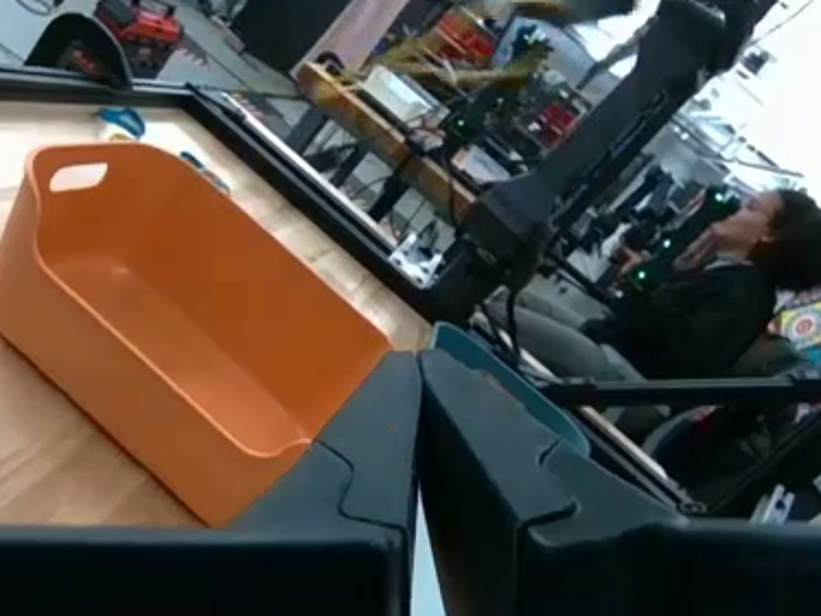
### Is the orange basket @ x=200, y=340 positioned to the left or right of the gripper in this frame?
Left.

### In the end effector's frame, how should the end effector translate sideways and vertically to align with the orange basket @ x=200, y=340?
Left by 10.7 cm, down by 13.7 cm.

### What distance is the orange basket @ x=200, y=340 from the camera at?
43.2 cm.

